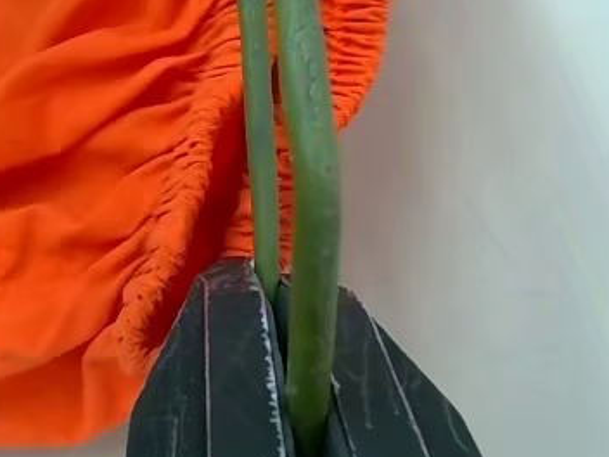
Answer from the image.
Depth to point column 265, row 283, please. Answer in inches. about 3.2 inches
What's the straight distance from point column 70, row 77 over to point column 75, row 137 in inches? about 0.5 inches
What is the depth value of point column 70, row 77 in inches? about 5.1 inches
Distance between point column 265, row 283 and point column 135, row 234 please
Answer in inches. about 1.6 inches
